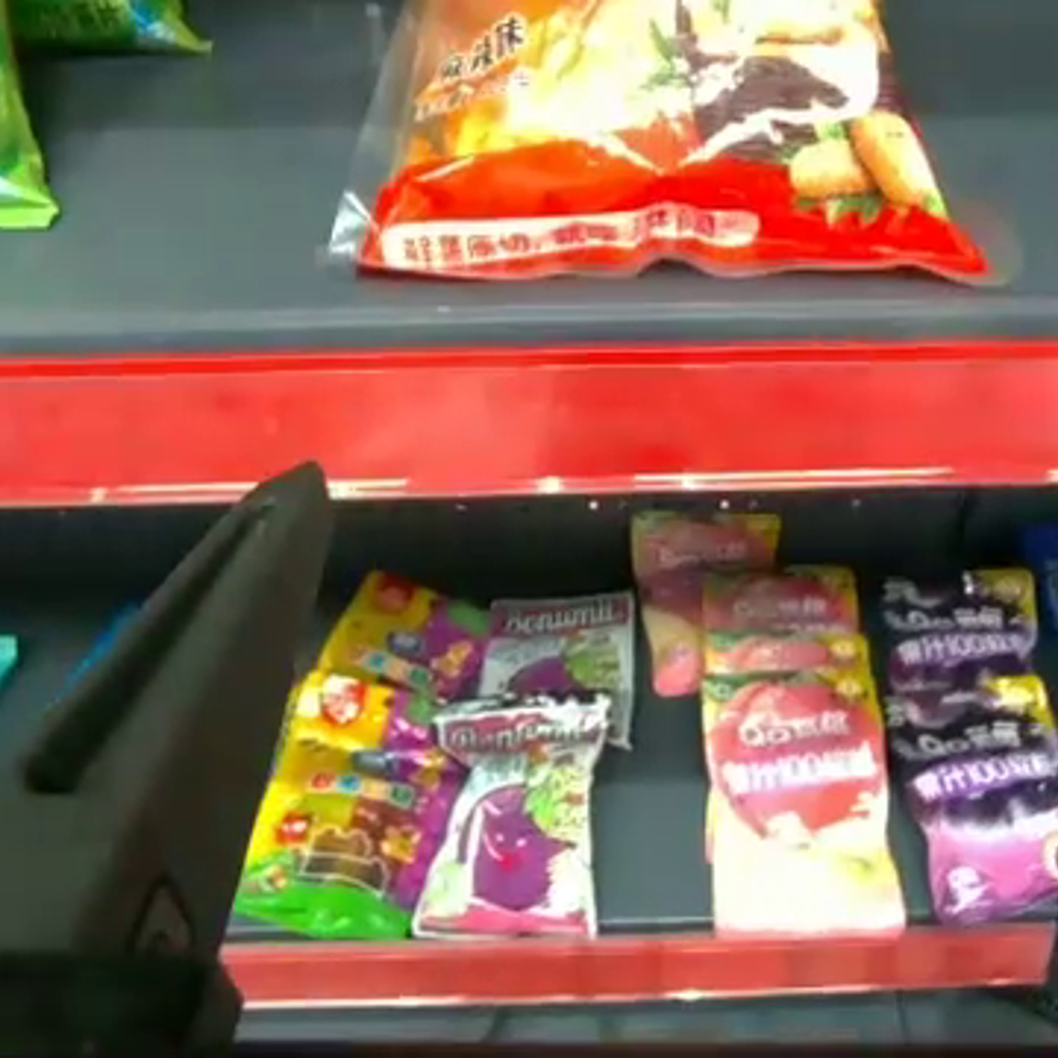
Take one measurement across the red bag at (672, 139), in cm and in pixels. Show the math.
Physical span ≈ 16.0 cm
Edge pixels: (366, 137), (924, 141)
Span in the image = √((924 - 366)² + (141 - 137)²) = 558 px
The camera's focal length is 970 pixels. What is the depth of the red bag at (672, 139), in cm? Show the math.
Distance from the camera = focal length · physical span / span in the image = 970 · 16.0 / 558 = 27.8 cm
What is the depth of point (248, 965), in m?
0.556
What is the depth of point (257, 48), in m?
0.405
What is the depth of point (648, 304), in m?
0.257
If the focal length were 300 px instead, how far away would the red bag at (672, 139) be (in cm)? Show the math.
Distance from the camera = focal length · physical span / span in the image = 300 · 16.0 / 558 = 8.6 cm
